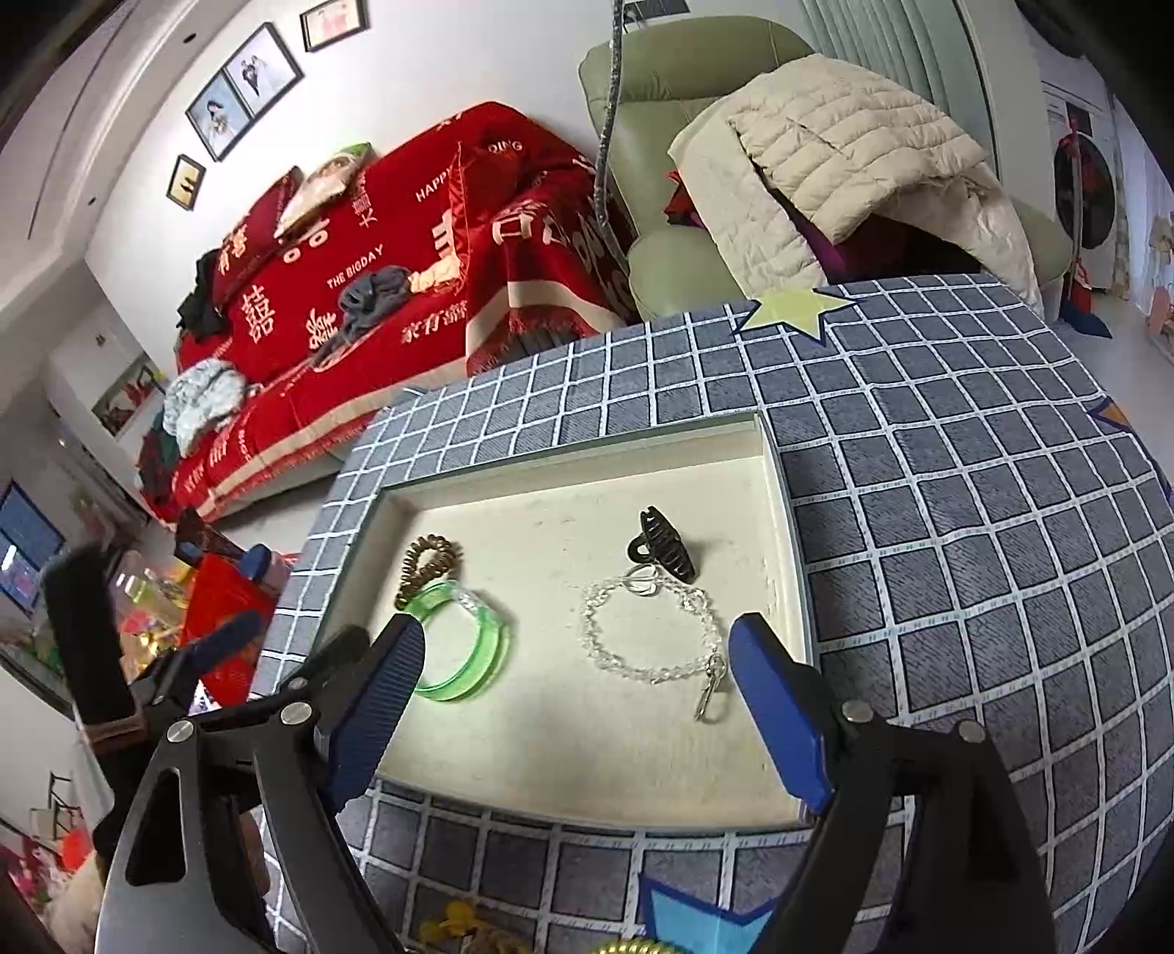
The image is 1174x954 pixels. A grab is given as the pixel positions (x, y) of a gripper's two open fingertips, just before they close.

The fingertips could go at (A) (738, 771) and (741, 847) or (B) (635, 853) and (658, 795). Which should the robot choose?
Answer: B

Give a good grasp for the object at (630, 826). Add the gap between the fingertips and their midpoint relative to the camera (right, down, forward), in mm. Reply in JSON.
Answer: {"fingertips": [[522, 837], [531, 787]], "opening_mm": 26, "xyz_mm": [-22, 144, 173]}

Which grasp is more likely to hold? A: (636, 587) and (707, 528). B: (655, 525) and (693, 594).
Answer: A

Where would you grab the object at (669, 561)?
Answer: [[628, 593], [706, 515]]

